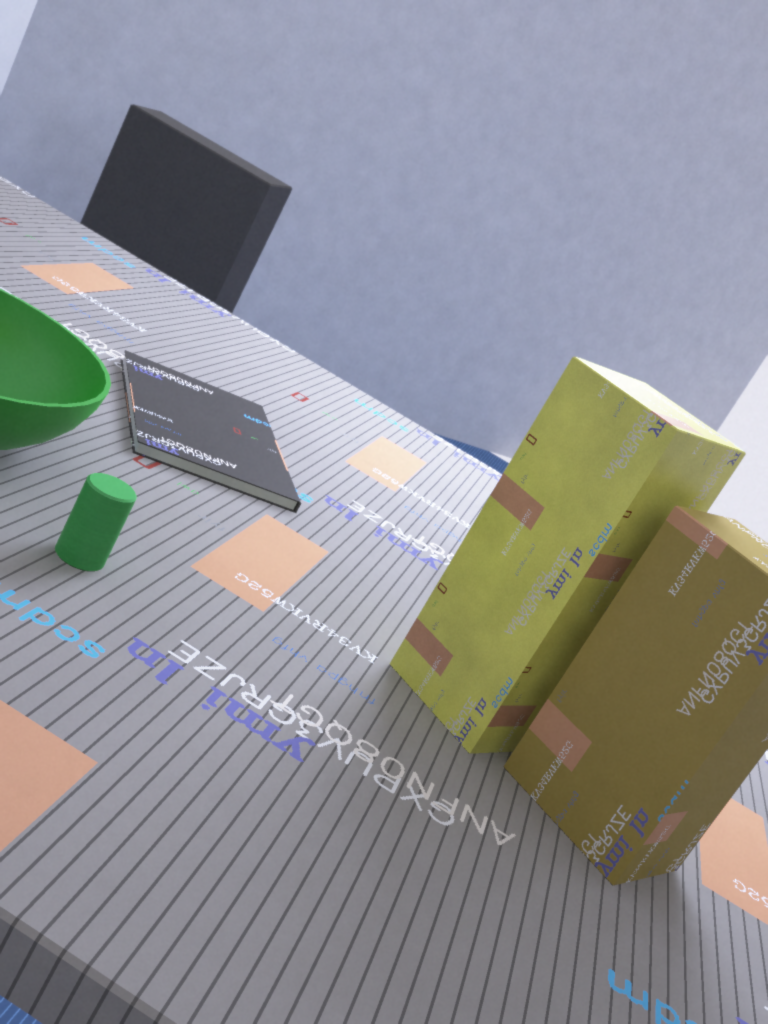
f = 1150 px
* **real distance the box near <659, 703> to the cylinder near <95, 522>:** 0.29 metres
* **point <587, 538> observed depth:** 0.58 metres
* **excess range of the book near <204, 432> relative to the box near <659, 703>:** 0.26 metres
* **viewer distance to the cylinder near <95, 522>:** 0.57 metres
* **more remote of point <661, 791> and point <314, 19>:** point <314, 19>
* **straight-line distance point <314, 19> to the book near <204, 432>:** 3.42 metres
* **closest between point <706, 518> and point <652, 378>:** point <706, 518>
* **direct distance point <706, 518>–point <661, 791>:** 0.14 metres
